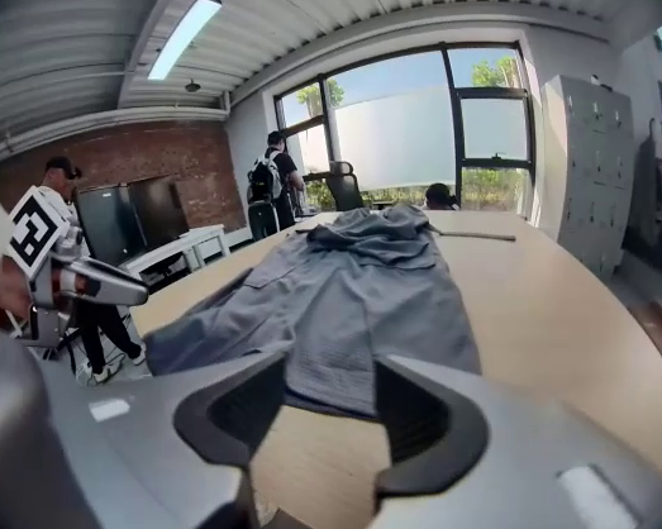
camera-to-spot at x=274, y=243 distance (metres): 0.7
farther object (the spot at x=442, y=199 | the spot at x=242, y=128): spot at x=242, y=128
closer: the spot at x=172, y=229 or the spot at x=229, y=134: spot at x=172, y=229
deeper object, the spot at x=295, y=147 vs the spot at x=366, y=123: spot at x=295, y=147
